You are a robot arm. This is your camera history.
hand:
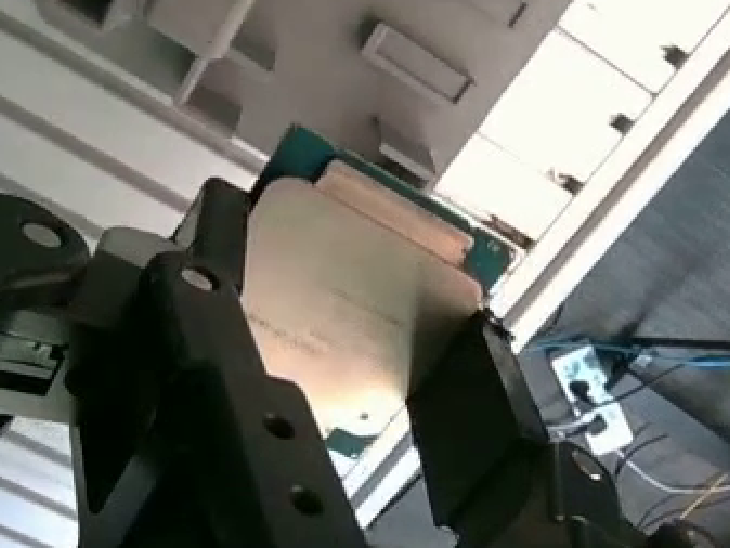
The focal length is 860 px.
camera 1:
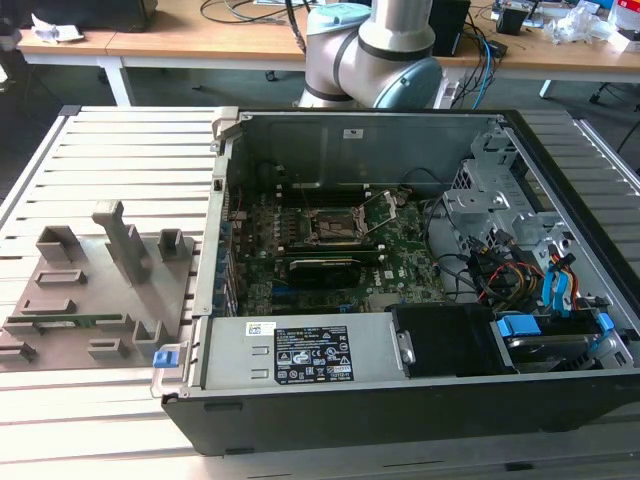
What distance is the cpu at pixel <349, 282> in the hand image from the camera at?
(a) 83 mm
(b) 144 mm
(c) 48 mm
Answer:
b
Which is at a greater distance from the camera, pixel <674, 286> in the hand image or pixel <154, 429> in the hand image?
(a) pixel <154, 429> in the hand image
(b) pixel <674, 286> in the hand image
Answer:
b
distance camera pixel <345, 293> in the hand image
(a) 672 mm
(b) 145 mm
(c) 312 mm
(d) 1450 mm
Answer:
b
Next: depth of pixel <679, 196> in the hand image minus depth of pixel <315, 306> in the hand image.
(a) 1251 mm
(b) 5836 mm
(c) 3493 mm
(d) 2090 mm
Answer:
a
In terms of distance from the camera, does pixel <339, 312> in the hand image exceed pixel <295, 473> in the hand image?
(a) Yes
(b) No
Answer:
a
